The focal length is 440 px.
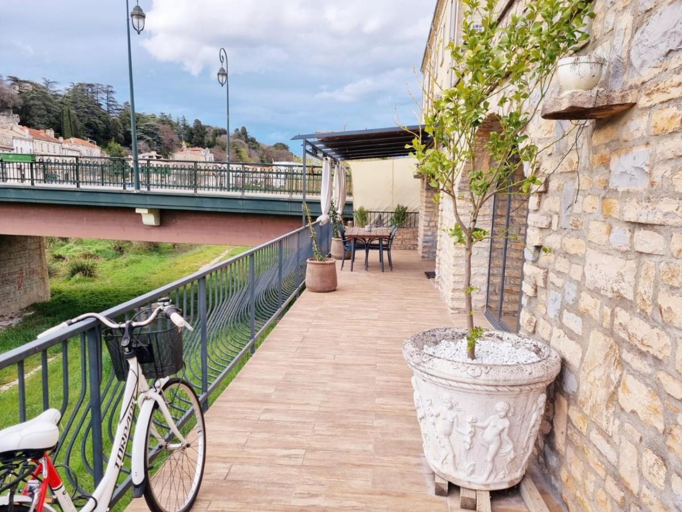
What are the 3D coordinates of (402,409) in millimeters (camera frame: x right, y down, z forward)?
(469, 1180, 3393)

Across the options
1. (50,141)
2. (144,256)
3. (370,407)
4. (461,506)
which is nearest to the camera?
(461,506)

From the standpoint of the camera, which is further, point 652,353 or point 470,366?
point 470,366

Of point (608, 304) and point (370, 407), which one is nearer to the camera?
point (608, 304)

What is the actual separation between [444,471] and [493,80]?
6.77 ft

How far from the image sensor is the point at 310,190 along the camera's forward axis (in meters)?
12.9

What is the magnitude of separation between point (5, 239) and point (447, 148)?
1700 cm

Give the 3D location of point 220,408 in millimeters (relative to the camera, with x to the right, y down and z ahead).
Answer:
(-901, 1143, 3311)

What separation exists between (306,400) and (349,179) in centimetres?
1336

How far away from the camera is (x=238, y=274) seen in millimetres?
4113

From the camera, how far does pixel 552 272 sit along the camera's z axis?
2.55 meters

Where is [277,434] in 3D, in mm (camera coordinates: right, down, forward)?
(-426, 1202, 2971)

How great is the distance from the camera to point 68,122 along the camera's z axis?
5081cm

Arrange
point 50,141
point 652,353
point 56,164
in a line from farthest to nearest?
point 50,141, point 56,164, point 652,353

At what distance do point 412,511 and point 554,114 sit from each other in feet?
6.77

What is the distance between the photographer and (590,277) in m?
2.09

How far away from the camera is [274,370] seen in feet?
13.4

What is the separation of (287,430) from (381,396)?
2.99 feet

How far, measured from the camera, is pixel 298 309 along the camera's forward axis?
625cm

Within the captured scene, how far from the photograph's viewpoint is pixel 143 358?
1855 millimetres

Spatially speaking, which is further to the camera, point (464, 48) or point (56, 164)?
point (56, 164)

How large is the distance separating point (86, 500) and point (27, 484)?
1.77 ft

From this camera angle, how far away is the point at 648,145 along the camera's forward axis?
170cm
